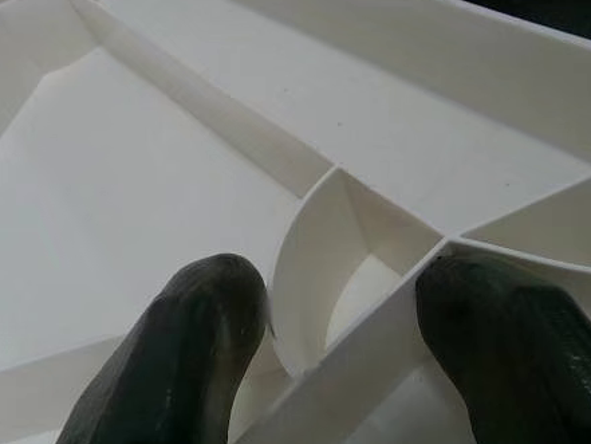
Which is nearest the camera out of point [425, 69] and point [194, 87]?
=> point [425, 69]
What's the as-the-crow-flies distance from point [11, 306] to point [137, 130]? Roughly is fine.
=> 7 cm
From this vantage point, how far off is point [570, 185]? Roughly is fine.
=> 9 cm
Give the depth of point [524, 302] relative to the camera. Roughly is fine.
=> 7 cm
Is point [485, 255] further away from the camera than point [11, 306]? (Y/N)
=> N
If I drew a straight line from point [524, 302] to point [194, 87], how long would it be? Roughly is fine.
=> 13 cm
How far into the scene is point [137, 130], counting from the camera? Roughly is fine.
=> 19 cm
